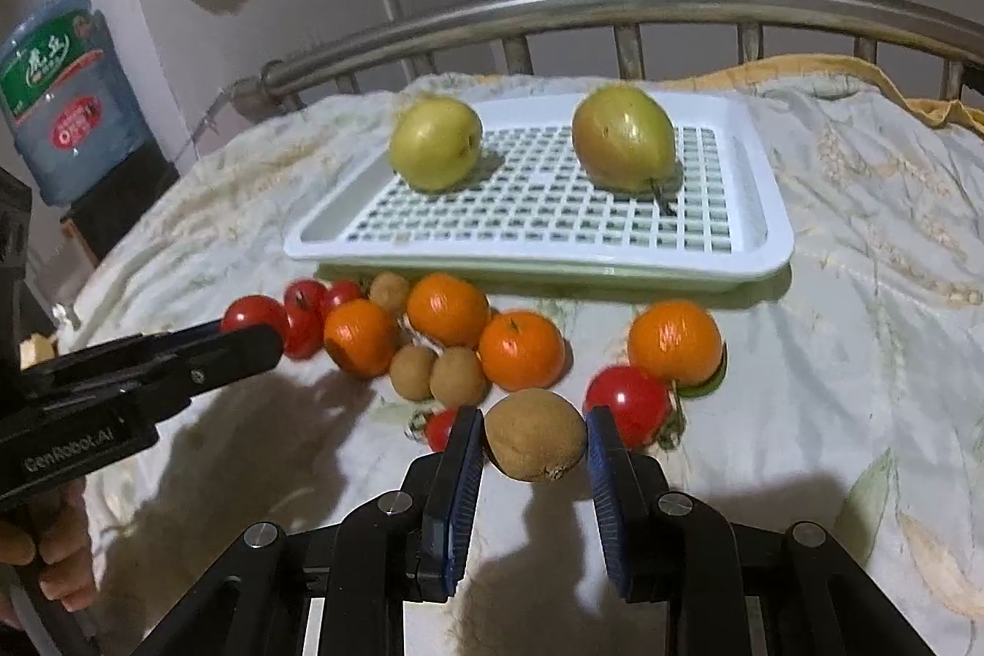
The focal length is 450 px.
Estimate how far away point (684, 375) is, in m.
0.168
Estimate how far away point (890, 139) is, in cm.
28.0
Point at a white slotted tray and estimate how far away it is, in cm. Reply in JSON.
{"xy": [526, 212], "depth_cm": 29.9}
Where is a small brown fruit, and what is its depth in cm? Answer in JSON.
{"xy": [534, 429], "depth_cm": 11.1}
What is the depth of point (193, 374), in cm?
12.0
